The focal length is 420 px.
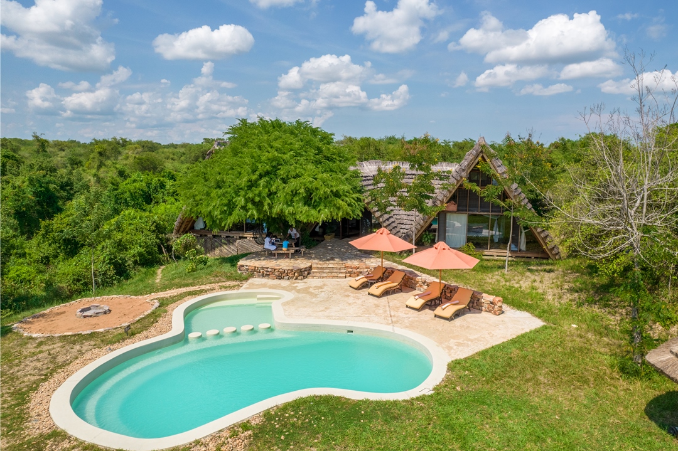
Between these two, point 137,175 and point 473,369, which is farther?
point 137,175

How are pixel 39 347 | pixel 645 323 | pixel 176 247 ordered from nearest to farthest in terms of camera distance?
pixel 645 323, pixel 39 347, pixel 176 247

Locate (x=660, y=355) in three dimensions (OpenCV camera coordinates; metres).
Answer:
(5.20, 2.11, 6.73)

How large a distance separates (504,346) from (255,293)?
28.3ft

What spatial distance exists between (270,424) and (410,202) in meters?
11.4

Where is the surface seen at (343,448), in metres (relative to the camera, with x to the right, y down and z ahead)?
(0.07, 3.66, 6.84)

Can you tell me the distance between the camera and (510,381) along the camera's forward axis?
29.2ft

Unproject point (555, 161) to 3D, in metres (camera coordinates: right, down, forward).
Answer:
(17.47, -5.17, 33.62)

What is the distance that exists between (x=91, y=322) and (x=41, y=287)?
331 inches

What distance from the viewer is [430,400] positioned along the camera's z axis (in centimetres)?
820

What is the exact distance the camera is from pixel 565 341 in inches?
419

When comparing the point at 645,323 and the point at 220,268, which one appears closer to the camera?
the point at 645,323

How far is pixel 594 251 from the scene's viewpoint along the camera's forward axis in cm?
1345

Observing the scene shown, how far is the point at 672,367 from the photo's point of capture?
638 centimetres

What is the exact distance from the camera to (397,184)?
17.8 meters

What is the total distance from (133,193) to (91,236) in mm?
16860

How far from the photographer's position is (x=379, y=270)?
15734 mm

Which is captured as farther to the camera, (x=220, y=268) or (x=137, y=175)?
(x=137, y=175)

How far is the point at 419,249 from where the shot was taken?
1981 centimetres

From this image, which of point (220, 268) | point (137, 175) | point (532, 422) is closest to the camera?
point (532, 422)

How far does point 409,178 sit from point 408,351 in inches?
480

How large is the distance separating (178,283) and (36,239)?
12.8 meters

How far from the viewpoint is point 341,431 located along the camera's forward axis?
7.26 metres
